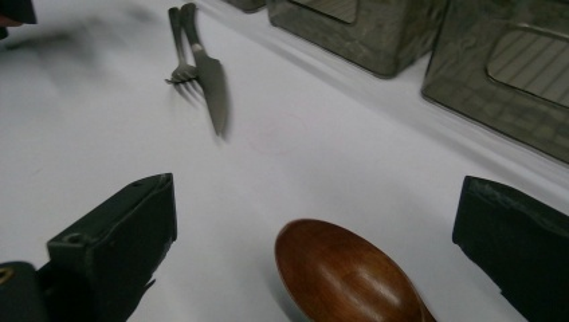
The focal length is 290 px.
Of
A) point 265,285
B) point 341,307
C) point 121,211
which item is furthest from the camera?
point 265,285

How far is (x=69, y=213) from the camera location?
171mm

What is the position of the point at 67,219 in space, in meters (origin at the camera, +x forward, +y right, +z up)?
(0.168, -0.126, -0.034)

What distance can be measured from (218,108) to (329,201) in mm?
106

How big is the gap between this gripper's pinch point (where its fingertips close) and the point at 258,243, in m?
0.053

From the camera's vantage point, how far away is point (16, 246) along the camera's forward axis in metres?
0.160

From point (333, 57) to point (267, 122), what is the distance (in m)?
0.090

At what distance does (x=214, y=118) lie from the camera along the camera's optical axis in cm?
20.2

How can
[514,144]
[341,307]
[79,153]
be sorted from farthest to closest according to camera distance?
[79,153] > [514,144] > [341,307]

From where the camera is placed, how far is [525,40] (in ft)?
0.461

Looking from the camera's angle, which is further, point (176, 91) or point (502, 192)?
point (176, 91)

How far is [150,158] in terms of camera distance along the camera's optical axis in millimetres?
192

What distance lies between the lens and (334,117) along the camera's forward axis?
19.8cm

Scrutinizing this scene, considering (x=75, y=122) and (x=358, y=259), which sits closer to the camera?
(x=358, y=259)

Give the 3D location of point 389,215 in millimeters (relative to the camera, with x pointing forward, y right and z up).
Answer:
(148, 53, -28)

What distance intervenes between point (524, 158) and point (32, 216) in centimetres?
28.4

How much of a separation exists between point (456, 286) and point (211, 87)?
199mm

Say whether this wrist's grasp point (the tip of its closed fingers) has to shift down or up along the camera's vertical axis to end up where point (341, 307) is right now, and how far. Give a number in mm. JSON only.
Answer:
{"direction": "down", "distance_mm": 50}

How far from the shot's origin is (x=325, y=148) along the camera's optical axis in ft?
0.595

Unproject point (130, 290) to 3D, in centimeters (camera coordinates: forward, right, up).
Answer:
(6.8, -3.6, -3.0)

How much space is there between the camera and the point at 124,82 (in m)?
0.255

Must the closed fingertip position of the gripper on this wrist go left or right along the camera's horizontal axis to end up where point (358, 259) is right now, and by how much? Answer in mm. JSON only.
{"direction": "right", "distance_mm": 22}

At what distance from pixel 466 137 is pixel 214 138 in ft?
0.520

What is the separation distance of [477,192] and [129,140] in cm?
20.8

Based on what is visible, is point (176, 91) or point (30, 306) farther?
point (176, 91)

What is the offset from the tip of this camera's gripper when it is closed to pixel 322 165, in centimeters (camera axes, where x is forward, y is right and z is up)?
(6.1, 1.4, 0.4)

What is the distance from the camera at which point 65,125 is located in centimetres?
22.6
